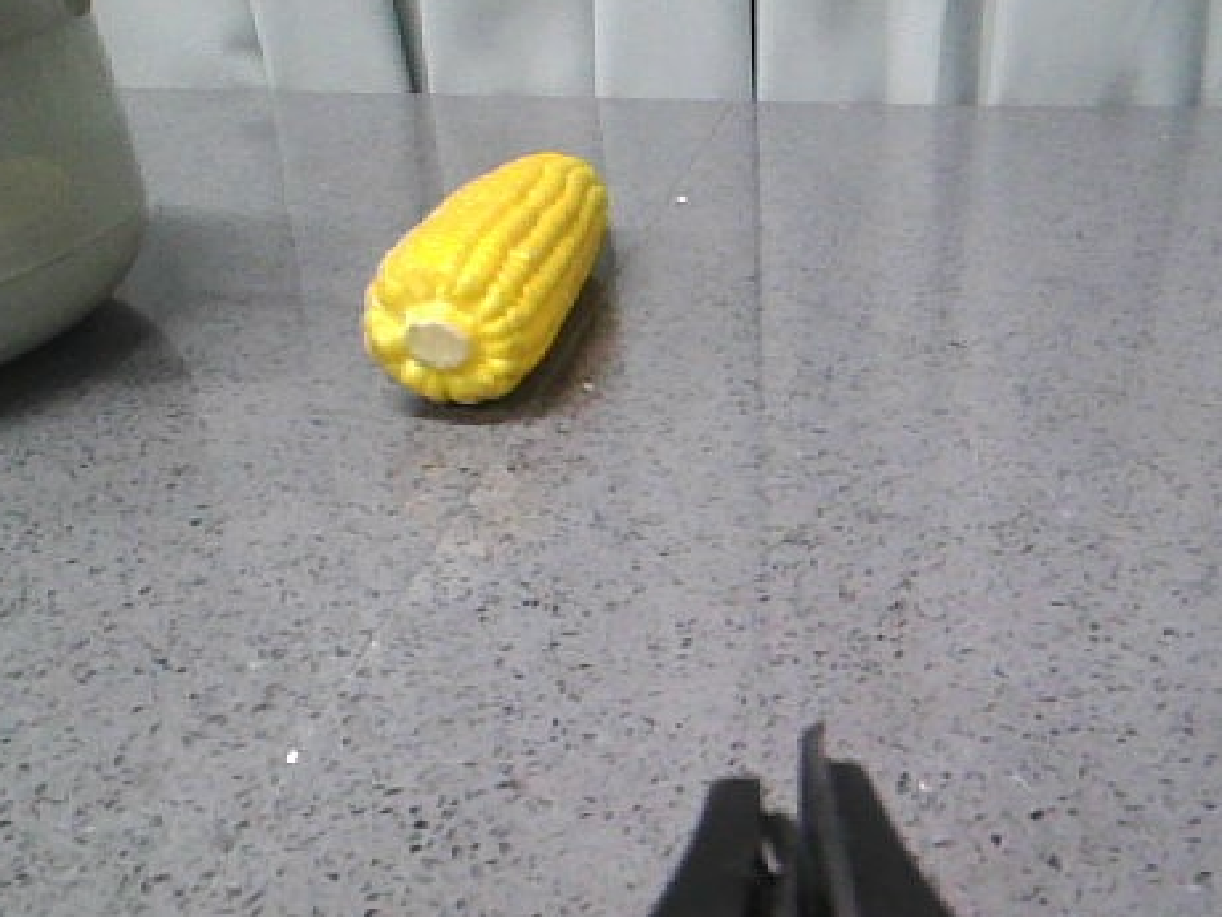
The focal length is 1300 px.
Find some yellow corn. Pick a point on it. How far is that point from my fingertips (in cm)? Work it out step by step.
Where the fingertips would meet: pixel (801, 873), depth: about 11.7 cm
Yellow corn: pixel (471, 293), depth: about 35.0 cm
Forward = object depth - fingertip depth = 35.0 - 11.7 = 23.3 cm
Right of the fingertips: about -8.2 cm
Down from the fingertips: about -9.1 cm
Distance = sqrt(forward^2 + right^2 + down^2) = sqrt(23.3^2 + (-8.2)^2 + (-9.1)^2) = 26.3 cm
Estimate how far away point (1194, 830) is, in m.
0.222
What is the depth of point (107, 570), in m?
0.299
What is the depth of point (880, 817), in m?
0.103
